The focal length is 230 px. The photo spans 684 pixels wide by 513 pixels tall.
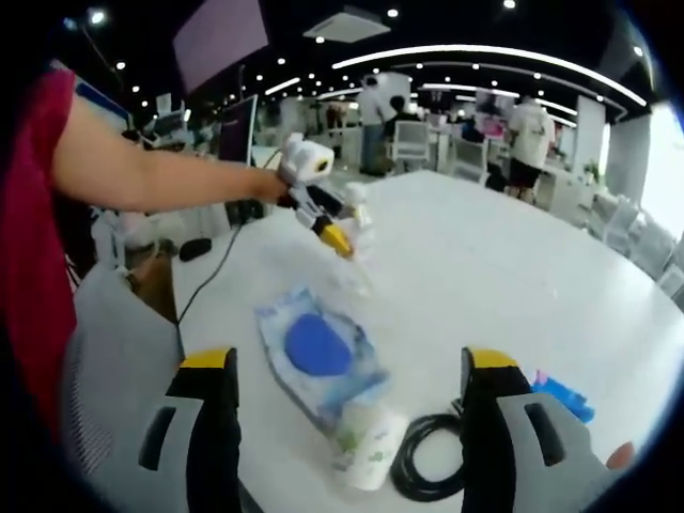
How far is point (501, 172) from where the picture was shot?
1.958 meters

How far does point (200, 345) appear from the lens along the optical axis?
28.2 centimetres

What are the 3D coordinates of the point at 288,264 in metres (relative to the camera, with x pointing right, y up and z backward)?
(-0.122, -0.025, -0.460)

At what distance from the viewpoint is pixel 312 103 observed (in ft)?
14.766

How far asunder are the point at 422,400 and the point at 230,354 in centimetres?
23.3

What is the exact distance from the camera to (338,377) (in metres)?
0.246

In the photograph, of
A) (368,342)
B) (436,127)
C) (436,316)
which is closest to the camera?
(368,342)

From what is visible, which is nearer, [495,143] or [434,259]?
[434,259]

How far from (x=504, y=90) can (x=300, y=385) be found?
5909 mm

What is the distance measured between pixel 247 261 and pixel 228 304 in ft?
0.439

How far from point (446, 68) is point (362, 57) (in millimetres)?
1915

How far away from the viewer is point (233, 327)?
319 millimetres

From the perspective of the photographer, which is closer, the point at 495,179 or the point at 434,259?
the point at 434,259

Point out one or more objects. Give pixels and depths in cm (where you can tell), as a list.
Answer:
- tipped paper cup (369,444): 13.9 cm
- bottle (358,241): 33.4 cm
- grey chair (107,352)
- coiled black cable (428,459)
- blue-and-white packet (317,352): 27.5 cm

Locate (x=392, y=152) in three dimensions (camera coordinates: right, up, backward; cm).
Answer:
(59.8, 130.2, -271.1)

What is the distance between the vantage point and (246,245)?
1.739ft

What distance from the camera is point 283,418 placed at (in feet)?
0.671

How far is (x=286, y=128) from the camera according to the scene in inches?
189.51
